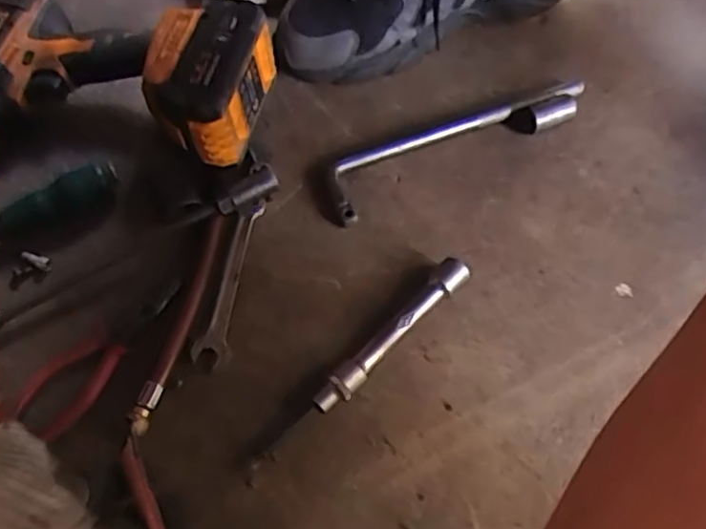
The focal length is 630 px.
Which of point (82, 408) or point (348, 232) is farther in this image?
point (348, 232)

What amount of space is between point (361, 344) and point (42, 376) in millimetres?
224

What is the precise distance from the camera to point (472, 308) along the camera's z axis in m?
0.47

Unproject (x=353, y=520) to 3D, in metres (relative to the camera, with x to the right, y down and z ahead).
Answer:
(0.001, 0.164, 0.398)

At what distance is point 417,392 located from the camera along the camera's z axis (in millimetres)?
441

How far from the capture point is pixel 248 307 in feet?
1.50

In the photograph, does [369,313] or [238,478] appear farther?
[369,313]

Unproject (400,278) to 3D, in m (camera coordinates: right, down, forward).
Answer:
(0.035, 0.011, 0.479)

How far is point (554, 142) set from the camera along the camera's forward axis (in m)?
0.56

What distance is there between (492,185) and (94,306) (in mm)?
326

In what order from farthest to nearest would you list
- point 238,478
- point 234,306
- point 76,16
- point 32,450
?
point 76,16 → point 234,306 → point 238,478 → point 32,450

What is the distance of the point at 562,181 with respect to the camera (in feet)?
1.76

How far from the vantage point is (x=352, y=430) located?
424 millimetres

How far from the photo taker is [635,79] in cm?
58.9

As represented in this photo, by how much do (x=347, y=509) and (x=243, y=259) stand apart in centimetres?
19.5

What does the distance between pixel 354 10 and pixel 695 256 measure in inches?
13.01

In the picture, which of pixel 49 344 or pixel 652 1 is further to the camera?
pixel 652 1

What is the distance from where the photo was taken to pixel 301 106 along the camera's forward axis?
55.3cm

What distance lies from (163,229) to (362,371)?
18.5cm

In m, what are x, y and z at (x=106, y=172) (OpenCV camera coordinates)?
(-0.190, -0.071, 0.478)

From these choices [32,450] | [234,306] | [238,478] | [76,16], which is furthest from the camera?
[76,16]

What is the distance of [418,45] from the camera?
56.9 centimetres

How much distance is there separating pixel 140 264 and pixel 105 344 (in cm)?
6.6
